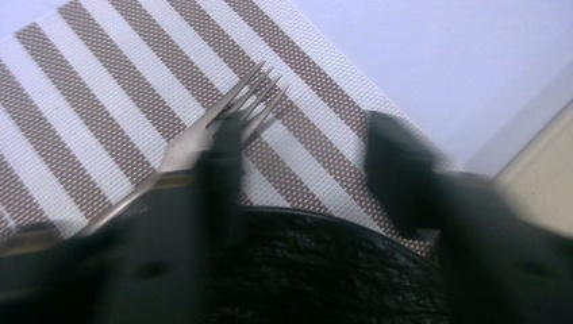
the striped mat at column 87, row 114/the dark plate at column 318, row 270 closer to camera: The dark plate.
